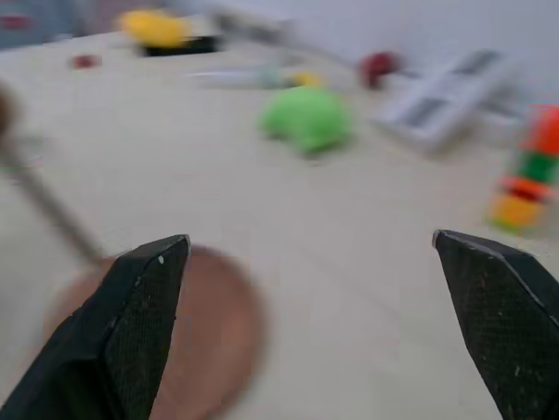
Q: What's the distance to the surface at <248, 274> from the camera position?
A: roughly 0.279 meters
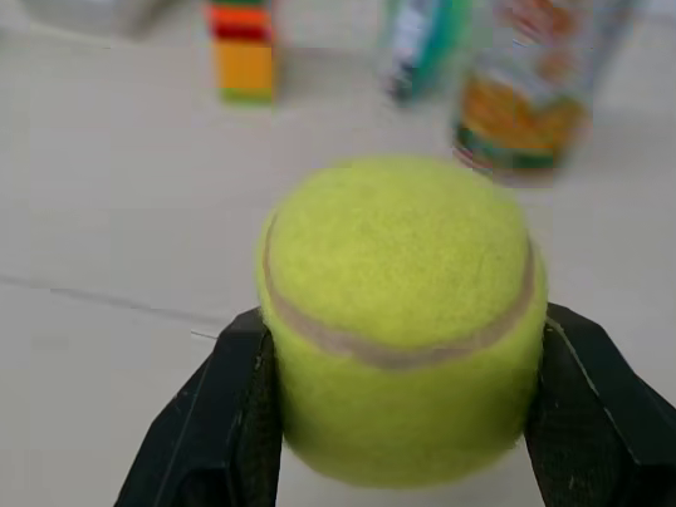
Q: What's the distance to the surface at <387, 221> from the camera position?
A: roughly 0.077 meters
